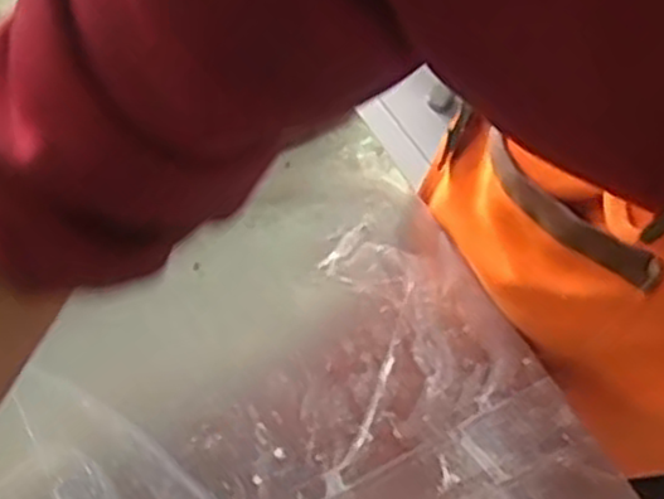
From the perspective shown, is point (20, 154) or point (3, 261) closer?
point (20, 154)

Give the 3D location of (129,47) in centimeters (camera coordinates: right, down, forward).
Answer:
(-5.8, -5.8, 23.9)

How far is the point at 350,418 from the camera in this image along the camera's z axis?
52.9cm

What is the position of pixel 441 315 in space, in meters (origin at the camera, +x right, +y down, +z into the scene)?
(0.069, 0.044, 0.574)

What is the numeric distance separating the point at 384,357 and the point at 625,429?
18.9 centimetres

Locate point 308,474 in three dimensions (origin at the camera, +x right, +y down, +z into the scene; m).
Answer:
(-0.015, 0.135, 0.504)

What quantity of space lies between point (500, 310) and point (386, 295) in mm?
72

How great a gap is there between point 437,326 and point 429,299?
21 millimetres

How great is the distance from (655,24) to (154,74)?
12.6 centimetres

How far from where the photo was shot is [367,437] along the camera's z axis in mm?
523

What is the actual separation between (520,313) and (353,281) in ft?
0.348

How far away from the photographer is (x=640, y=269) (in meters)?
0.474

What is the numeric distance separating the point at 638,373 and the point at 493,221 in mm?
126

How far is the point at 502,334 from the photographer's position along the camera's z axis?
0.570 metres

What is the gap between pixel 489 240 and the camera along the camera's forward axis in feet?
1.840

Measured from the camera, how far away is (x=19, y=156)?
25.6 centimetres

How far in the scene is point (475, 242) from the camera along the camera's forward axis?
0.573 m

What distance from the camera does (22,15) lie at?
0.859 ft

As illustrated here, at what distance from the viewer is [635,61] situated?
0.733 ft
